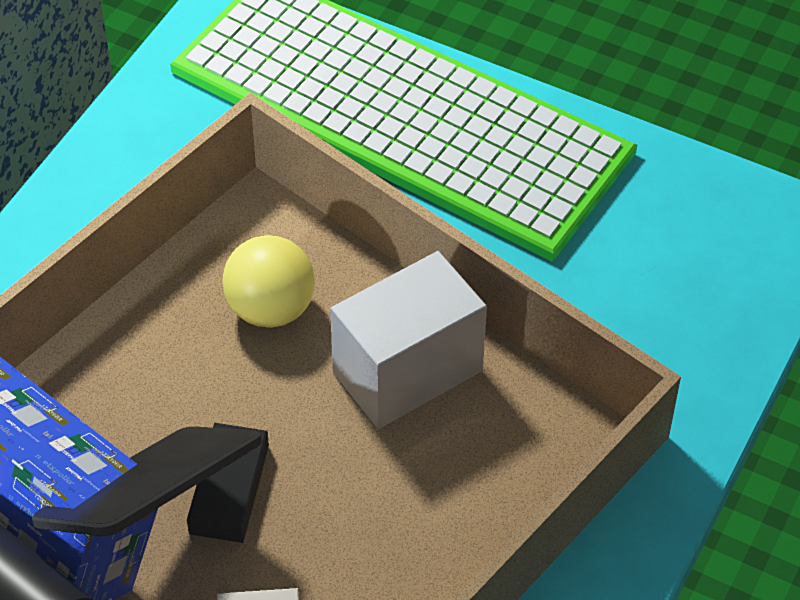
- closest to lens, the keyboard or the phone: The phone
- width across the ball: 7 centimeters
